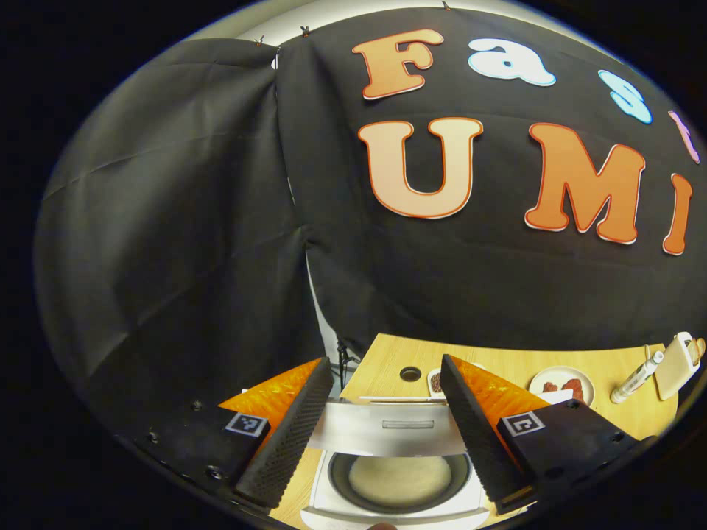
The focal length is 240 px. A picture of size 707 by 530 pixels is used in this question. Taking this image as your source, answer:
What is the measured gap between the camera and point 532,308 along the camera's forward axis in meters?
0.517

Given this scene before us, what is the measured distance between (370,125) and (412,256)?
471 millimetres

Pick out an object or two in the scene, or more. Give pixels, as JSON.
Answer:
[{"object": "open rice cooker", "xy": [395, 478]}]

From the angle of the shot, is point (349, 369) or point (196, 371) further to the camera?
point (349, 369)

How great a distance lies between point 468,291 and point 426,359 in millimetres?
260

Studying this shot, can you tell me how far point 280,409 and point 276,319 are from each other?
2.567 feet

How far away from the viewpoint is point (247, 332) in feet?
2.241

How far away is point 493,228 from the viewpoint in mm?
511

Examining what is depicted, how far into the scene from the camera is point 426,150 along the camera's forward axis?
0.521 meters

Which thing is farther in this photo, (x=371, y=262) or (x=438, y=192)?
(x=371, y=262)

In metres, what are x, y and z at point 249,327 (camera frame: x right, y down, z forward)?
(-0.343, 0.224, 0.690)

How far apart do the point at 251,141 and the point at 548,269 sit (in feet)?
3.169

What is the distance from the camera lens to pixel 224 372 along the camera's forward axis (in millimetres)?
574

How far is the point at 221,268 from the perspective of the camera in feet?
1.936

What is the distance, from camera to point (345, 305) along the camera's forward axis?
101.6 cm

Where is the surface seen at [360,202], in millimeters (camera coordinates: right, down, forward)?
(20, -233, 755)

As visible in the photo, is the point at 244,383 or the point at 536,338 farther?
the point at 244,383

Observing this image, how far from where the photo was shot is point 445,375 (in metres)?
0.128
